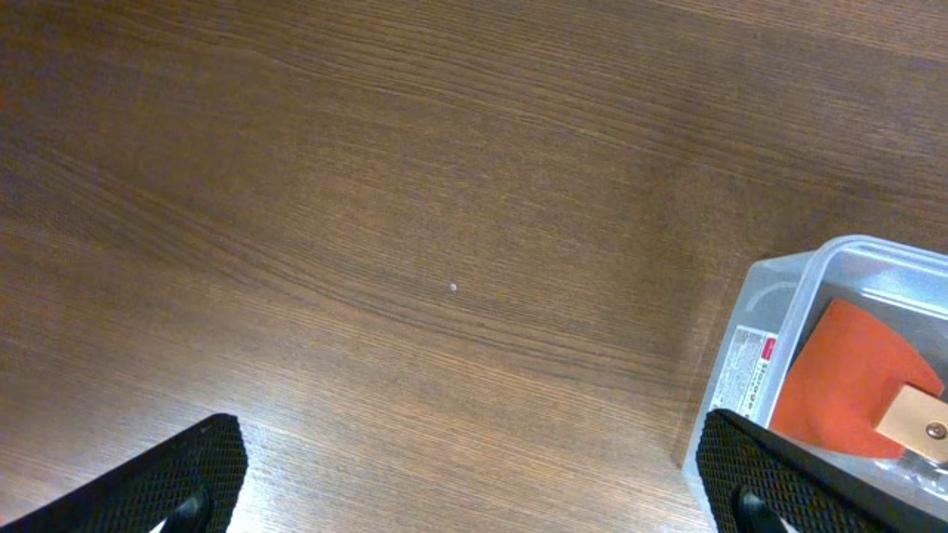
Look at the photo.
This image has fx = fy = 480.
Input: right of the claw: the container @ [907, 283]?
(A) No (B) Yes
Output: B
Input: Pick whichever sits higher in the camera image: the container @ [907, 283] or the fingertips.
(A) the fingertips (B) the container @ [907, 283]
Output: B
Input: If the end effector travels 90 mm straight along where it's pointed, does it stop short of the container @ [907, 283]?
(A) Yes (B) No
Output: A
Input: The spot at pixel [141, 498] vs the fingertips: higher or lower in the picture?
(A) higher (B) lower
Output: B
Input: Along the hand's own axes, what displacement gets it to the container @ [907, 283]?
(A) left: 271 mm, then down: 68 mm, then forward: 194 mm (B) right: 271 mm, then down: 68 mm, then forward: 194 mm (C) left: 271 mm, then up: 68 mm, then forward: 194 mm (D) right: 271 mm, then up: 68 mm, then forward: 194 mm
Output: B
